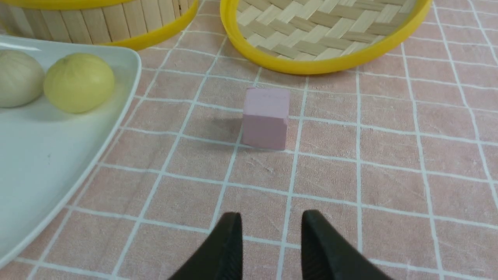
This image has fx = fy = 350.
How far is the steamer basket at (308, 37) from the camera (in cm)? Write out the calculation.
True size ~ 17.4 cm
Opposite edges: (228, 37), (407, 37)
Size in pixels = 407 - 228 = 179 px
Depth = focal length * true size / size in pixels = 350 * 17.4 / 179 = 34.0 cm
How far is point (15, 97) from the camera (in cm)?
29.1
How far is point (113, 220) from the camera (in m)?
0.23
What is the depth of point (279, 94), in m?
0.27
